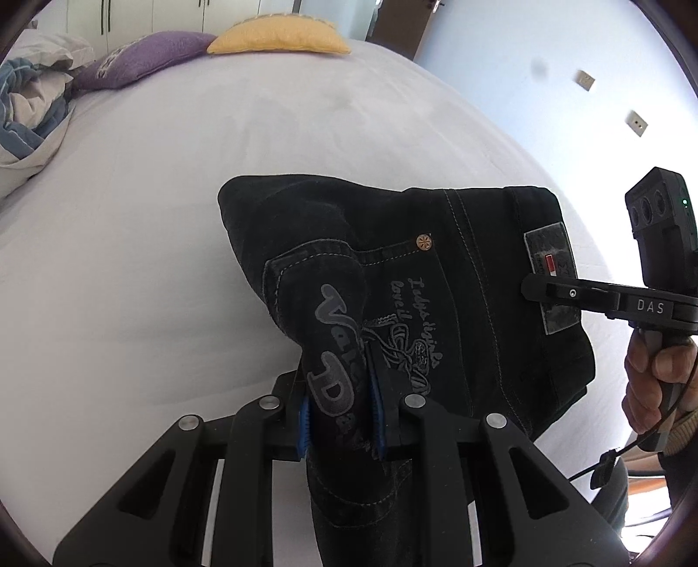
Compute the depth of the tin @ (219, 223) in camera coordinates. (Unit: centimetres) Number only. not in this picture
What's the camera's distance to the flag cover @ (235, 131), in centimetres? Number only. no flag cover in this image
Please report the distance between the lens and the white bed @ (130, 284). (Unit: centimetres) Number only. 16.0
